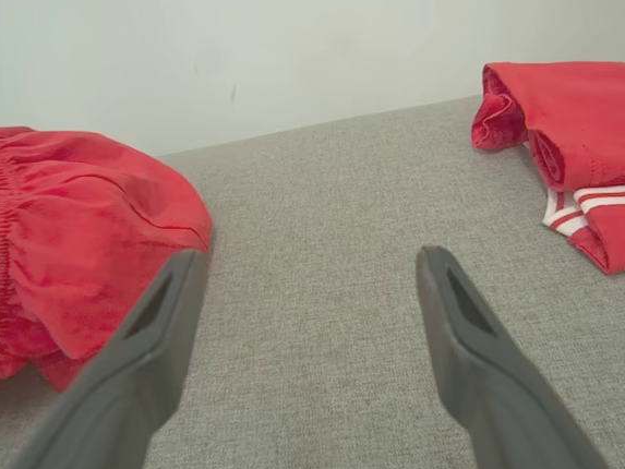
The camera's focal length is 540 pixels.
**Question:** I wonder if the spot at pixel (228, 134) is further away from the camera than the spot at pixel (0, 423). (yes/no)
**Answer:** yes

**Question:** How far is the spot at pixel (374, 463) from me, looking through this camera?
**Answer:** 7.2 inches

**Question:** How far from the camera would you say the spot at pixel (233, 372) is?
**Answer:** 8.8 inches

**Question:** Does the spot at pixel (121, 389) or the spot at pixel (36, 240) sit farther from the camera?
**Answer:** the spot at pixel (36, 240)

